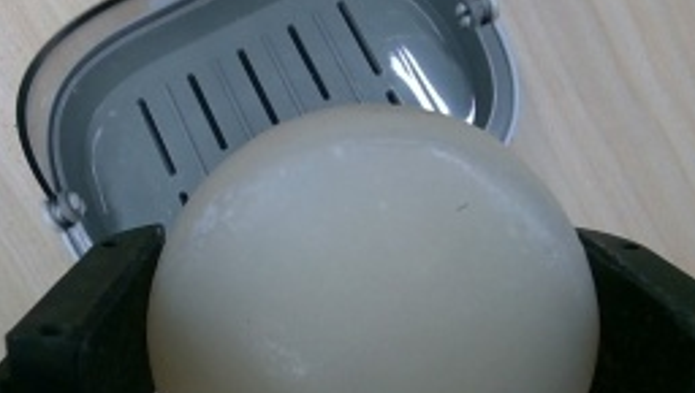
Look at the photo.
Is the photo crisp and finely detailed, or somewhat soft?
The photo is somewhat soft, with little fine detail.
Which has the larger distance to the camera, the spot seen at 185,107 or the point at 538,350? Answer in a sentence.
The spot seen at 185,107 lies farther out.
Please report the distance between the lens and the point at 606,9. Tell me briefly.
21.6 centimetres from the camera.
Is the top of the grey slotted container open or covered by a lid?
The top of the grey container is open, with no lid on it.
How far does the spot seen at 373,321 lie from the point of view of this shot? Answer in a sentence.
It's roughly 7.6 centimetres from the lens.
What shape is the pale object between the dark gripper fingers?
It looks rounded, with a smooth curved outline.
